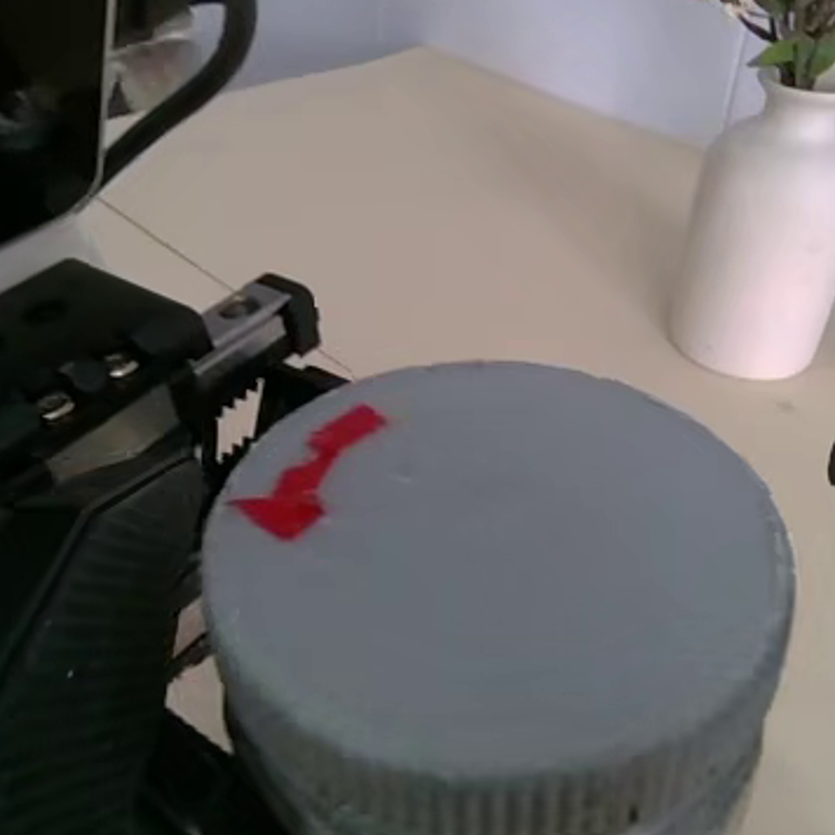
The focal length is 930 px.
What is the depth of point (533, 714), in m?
0.06
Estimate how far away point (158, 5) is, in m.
0.13
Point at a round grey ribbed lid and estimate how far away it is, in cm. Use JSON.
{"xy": [519, 641], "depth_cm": 6.7}
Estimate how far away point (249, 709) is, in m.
0.07
